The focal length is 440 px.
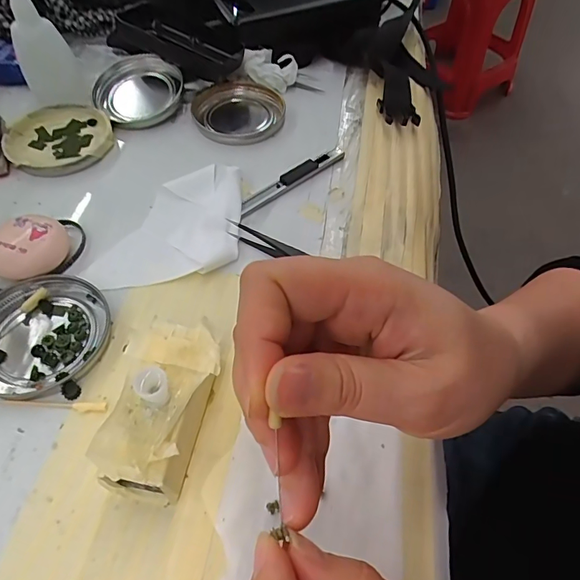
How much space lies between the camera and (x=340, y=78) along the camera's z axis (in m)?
0.434

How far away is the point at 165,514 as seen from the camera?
20.9 centimetres

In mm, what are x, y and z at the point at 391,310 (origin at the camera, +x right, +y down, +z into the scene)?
(34, 7, 145)

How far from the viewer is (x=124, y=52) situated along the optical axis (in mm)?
423

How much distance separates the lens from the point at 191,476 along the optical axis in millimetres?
219

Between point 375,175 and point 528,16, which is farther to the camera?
point 528,16

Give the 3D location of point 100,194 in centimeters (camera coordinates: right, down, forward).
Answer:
(-14.1, -7.1, 33.7)

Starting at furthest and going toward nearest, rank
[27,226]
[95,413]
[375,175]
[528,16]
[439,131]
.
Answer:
[528,16] > [439,131] > [375,175] > [27,226] > [95,413]

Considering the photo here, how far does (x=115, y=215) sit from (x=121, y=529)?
0.211m

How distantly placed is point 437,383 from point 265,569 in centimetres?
7.7

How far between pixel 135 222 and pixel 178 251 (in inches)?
1.81

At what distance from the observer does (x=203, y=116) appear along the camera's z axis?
390 millimetres

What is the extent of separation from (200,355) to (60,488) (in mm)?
94

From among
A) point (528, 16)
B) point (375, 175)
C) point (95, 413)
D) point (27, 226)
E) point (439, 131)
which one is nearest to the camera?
point (95, 413)

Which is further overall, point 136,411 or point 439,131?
point 439,131

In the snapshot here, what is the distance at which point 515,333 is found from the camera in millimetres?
191

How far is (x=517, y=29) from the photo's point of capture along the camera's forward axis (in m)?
1.849

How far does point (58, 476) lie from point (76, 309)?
100mm

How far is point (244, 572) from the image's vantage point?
0.193 m

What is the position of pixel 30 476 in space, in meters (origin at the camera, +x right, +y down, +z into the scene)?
(-0.129, 0.093, 0.221)

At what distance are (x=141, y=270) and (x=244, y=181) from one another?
0.353 feet

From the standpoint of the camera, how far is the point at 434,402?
0.464 feet

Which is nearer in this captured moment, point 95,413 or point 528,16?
point 95,413
